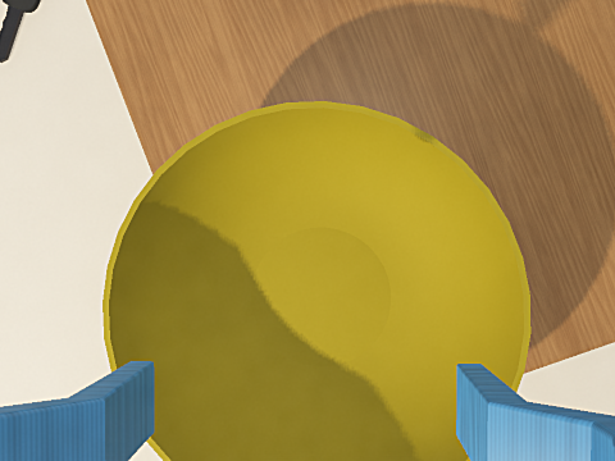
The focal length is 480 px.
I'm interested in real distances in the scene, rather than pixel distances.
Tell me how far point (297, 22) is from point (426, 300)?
0.562ft

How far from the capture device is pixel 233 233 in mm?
268

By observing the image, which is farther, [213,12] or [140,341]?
[213,12]

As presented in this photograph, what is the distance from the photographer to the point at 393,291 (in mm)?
265

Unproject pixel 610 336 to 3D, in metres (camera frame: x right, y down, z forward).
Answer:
(0.169, 0.059, 0.258)

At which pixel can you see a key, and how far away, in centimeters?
(12,26), 28.5 centimeters

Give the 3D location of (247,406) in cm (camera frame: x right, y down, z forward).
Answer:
(-3.2, 9.7, 26.4)

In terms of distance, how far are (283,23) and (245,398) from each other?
0.211 meters

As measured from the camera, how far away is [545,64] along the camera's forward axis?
0.256 meters

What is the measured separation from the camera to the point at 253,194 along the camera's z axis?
26.1 cm

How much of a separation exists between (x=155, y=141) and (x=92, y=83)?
5.0 cm

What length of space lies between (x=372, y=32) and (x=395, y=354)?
0.592ft

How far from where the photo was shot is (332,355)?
271 mm

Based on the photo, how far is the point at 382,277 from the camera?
266mm

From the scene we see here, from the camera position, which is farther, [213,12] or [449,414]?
[213,12]

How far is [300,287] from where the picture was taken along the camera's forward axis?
10.67 inches

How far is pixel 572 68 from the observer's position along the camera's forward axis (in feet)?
0.837

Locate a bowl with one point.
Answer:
[314, 290]
